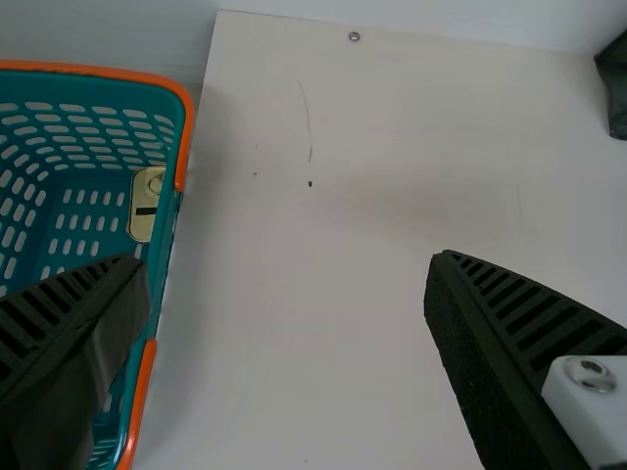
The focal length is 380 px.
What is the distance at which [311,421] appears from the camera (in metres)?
0.330

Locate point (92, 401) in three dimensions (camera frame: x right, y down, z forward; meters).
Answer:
(-0.048, 0.038, 0.083)

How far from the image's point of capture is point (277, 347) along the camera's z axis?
1.140 feet

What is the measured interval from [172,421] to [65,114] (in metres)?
0.343

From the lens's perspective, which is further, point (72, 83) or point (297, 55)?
point (297, 55)

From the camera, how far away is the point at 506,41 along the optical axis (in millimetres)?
483

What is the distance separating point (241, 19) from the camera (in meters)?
0.464

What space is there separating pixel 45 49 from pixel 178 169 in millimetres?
386

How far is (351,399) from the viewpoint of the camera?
33.8 cm

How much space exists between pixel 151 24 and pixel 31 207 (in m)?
0.277

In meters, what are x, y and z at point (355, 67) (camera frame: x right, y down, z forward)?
(0.050, -0.194, 0.456)

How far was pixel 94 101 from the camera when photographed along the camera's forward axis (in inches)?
15.80

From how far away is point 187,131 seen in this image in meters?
0.338

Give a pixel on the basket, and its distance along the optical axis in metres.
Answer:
(168, 210), 0.317 metres

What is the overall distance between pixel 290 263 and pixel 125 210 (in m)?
0.282

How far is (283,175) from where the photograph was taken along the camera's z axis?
0.403m

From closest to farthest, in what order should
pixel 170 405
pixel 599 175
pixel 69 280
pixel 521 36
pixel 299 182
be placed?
pixel 69 280
pixel 170 405
pixel 299 182
pixel 599 175
pixel 521 36

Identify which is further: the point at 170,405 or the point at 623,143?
the point at 623,143
